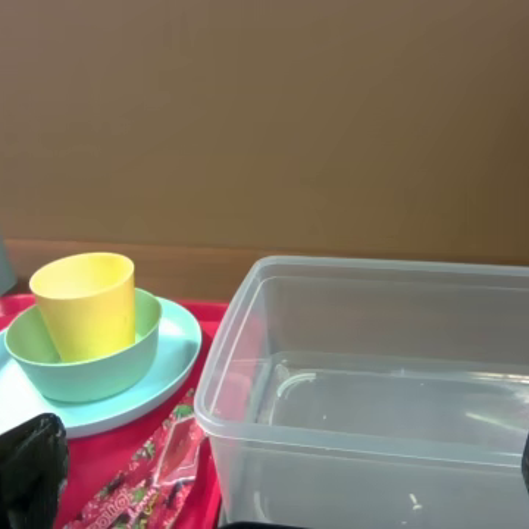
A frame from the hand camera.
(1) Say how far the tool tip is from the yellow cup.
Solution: Around 28.4 cm, I'd say.
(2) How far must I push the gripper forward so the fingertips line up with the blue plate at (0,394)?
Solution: About 21.6 cm along the axis.
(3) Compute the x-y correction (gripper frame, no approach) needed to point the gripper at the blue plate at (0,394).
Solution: It's 22.9 cm to the left and 17.3 cm down.
